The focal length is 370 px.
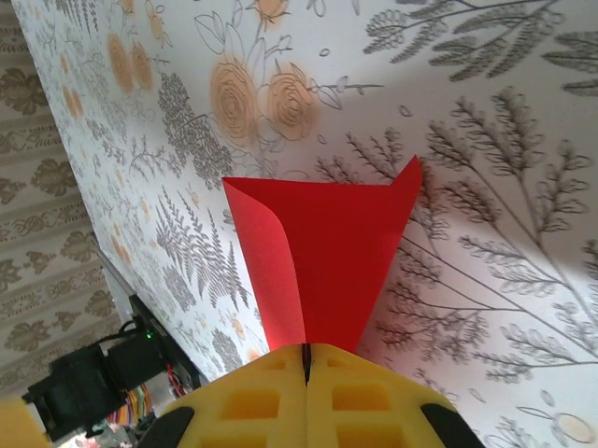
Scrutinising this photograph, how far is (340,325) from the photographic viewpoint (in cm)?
11.1

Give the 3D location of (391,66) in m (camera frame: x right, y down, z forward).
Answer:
(0.026, -0.046, 0.105)

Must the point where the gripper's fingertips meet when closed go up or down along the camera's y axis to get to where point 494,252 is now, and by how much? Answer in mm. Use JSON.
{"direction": "up", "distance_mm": 28}

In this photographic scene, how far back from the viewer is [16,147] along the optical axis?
57.2 cm

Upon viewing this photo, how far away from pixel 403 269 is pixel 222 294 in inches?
6.91

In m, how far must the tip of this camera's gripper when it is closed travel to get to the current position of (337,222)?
0.038

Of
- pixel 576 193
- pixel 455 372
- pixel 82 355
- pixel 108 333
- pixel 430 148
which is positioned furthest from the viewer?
pixel 108 333

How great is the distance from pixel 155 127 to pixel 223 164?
88mm

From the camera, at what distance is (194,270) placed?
0.990ft

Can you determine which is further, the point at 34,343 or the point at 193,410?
the point at 34,343

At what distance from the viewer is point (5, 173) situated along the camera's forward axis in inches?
22.59

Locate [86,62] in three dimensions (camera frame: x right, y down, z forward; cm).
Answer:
(-19.1, -14.4, 32.0)

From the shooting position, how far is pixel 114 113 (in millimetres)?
313

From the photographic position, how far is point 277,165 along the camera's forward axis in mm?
163

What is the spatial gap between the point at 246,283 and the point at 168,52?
0.143 meters

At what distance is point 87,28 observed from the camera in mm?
289

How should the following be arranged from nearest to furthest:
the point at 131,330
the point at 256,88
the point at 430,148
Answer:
the point at 430,148 < the point at 256,88 < the point at 131,330

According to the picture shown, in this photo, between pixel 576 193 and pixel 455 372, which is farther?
pixel 455 372

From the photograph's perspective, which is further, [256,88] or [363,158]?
[256,88]

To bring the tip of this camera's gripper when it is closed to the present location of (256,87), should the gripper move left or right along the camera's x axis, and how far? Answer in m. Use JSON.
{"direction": "left", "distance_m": 0.020}

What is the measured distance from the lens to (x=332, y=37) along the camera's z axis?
0.383ft

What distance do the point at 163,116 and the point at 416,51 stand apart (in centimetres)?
18.7

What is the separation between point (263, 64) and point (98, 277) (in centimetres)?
73.1

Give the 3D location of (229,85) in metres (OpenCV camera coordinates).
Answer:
(-0.034, -0.064, 0.169)

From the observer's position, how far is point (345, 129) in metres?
0.127

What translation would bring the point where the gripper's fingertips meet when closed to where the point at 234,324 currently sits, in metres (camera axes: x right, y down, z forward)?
(-0.053, 0.041, 0.185)
